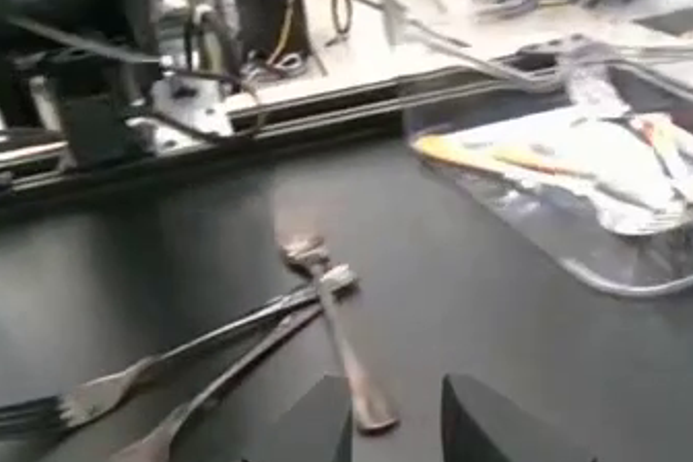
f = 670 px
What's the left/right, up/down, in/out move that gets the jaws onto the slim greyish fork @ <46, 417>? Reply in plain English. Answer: That's 127 mm to the left, 88 mm down and 137 mm forward.
